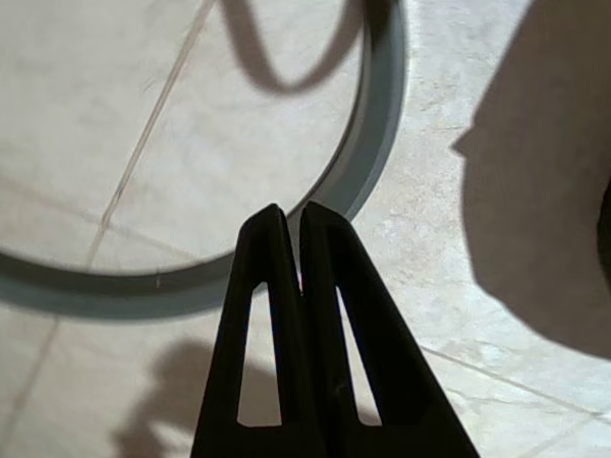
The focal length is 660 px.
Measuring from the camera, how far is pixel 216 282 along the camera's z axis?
0.34 metres

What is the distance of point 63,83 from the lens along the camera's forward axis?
0.887ft

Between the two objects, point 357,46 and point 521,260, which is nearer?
point 357,46

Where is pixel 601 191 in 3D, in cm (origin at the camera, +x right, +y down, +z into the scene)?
(12.9, -1.6, 30.7)

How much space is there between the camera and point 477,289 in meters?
0.36

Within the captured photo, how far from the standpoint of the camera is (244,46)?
10.33 inches

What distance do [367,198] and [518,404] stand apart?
199mm

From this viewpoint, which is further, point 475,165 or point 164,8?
point 475,165

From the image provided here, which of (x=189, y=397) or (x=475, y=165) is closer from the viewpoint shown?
(x=475, y=165)

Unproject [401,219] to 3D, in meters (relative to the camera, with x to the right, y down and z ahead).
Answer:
(0.045, -0.005, 0.323)

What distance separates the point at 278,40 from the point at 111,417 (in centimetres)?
30.2

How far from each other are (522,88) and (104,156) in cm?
18.0

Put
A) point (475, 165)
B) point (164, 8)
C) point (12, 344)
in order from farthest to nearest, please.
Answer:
point (12, 344), point (475, 165), point (164, 8)

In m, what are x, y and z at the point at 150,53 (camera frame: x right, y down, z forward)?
(-0.063, -0.071, 0.263)

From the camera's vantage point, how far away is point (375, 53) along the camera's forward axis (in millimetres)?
265

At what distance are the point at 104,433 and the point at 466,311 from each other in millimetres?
267

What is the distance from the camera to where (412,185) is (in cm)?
31.0

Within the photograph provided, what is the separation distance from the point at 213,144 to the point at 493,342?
20.2 centimetres

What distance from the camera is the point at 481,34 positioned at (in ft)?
0.86

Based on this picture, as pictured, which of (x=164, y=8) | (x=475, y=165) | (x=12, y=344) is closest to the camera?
(x=164, y=8)

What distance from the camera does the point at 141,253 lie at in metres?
0.34

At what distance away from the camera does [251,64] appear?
0.878ft

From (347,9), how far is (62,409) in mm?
333
